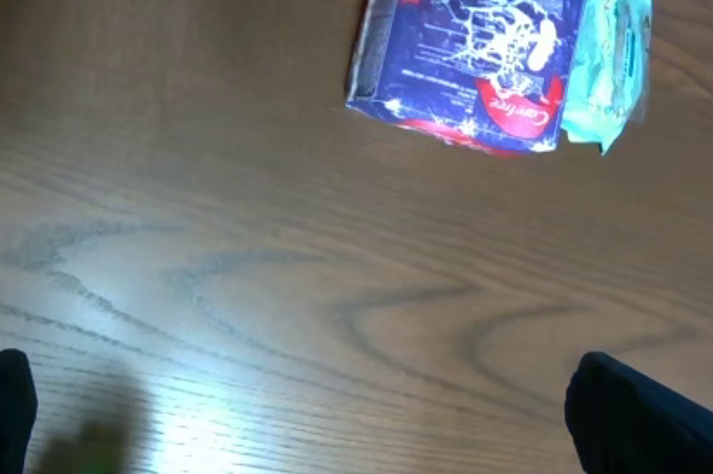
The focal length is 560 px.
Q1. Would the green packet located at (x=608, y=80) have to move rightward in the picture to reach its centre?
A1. no

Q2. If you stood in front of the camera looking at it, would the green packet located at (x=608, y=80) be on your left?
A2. yes

